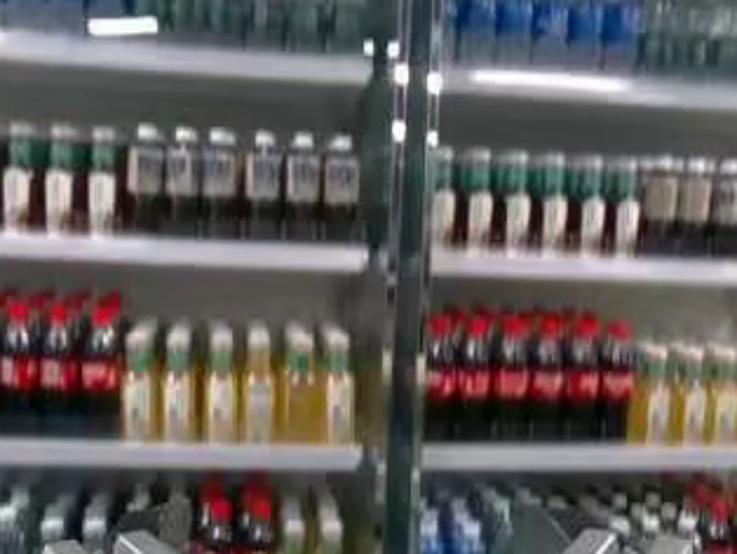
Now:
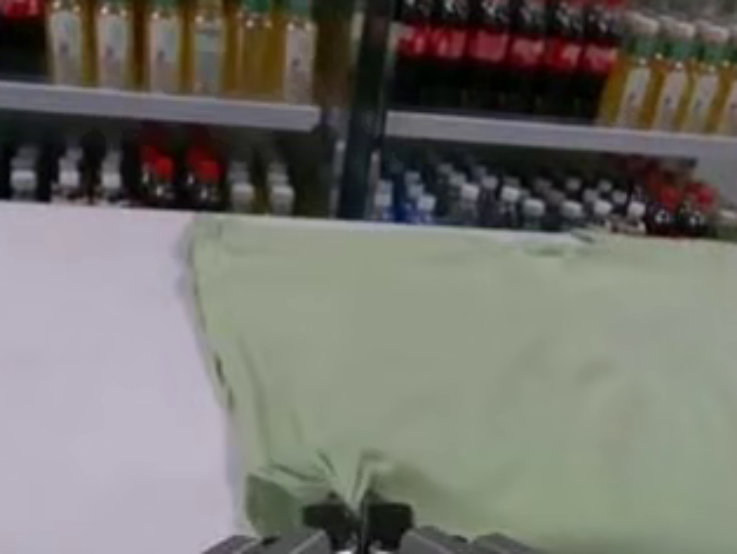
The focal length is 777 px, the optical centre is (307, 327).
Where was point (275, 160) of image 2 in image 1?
[326, 497]
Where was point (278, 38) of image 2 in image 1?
[320, 391]
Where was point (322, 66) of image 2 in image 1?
[361, 412]
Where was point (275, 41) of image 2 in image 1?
[318, 393]
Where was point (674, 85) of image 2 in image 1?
[696, 403]
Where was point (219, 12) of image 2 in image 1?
[268, 373]
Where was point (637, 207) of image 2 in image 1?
[687, 520]
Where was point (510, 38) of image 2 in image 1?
[530, 375]
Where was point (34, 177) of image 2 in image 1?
[104, 524]
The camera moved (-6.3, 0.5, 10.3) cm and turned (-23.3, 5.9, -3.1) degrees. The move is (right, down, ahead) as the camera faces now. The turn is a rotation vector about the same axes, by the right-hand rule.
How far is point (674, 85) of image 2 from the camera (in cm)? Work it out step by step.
Same point in image 1: (696, 403)
Lens distortion: small
Corrected for the turn = (696, 403) rotated by (23.3, -5.9, 3.1) degrees = (616, 102)
Parallax in x = 616 - 674 = -58 px
Pixels from centre = 616 - 307 = 309 px
Depth = (focal length × move right - pixels from centre × move ahead) / parallax = (777 × (-6.3) - 309 × 10.3) / (-58) = (-4895.1 - 3182.7) / (-58) = -8077.8 / (-58) = 139.3 cm
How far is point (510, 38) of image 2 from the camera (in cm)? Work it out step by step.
Same point in image 1: (530, 375)
Lens distortion: small
Corrected for the turn = (530, 375) rotated by (23.3, -5.9, 3.1) degrees = (460, 61)
Parallax in x = 460 - 510 = -50 px
Pixels from centre = 460 - 307 = 153 px
Depth = (focal length × move right - pixels from centre × move ahead) / parallax = (777 × (-6.3) - 153 × 10.3) / (-50) = (-4895.1 - 1575.9) / (-50) = -6471 / (-50) = 129.4 cm
